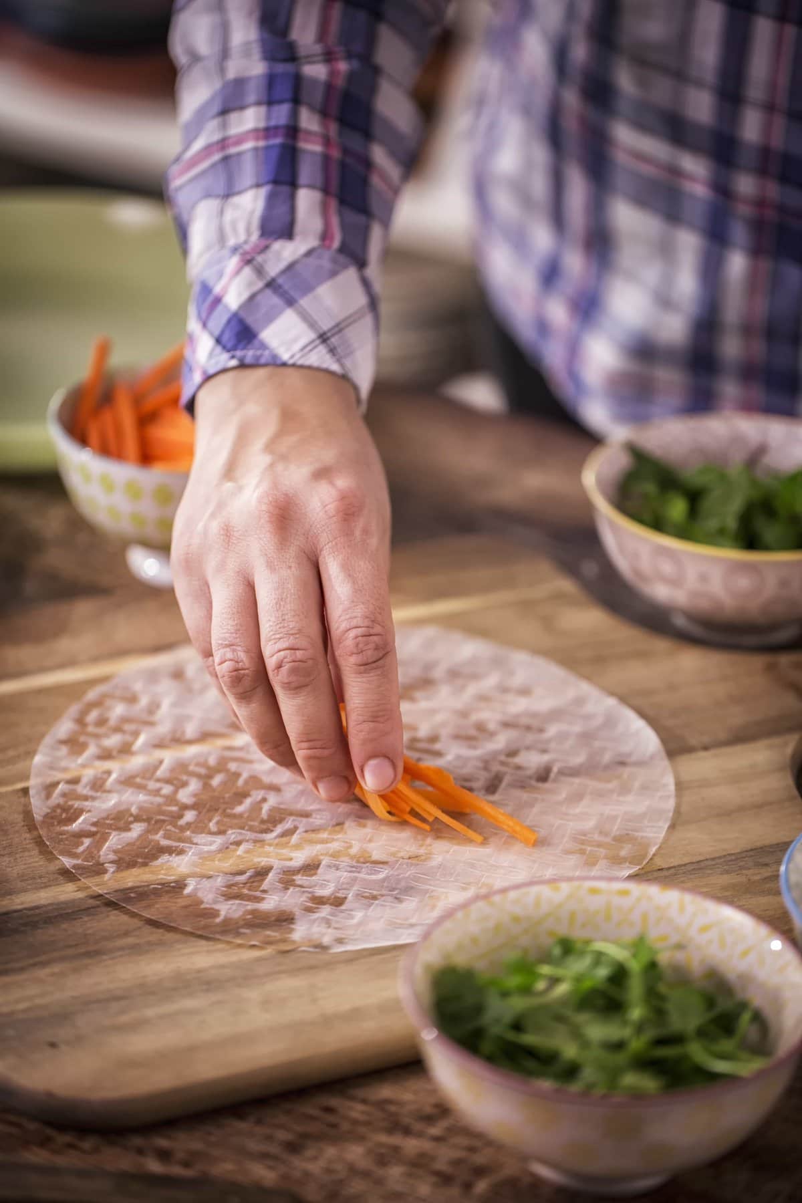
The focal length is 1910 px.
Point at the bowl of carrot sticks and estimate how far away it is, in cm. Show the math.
Location: (125, 454)
Edge pixels: (106, 338), (147, 581)
Apparent size = sqrt((147 - 106)^2 + (581 - 338)^2) = 246 px
True size ≈ 11.4 cm
Depth = focal length * true size / apparent size = 1910 * 11.4 / 246 = 88.5 cm
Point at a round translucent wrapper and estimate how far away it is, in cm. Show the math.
Location: (325, 858)
Edge pixels: (36, 819), (671, 776)
Apparent size = sqrt((671 - 36)^2 + (819 - 776)^2) = 636 px
True size ≈ 24.0 cm
Depth = focal length * true size / apparent size = 1910 * 24.0 / 636 = 72.1 cm
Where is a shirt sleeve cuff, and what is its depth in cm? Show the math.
Location: (281, 314)
Edge pixels: (190, 312), (375, 314)
Apparent size = sqrt((375 - 190)^2 + (314 - 312)^2) = 185 px
True size ≈ 7.5 cm
Depth = focal length * true size / apparent size = 1910 * 7.5 / 185 = 77.4 cm
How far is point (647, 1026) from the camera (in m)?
0.559
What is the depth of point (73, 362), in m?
1.044
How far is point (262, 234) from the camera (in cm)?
78.2
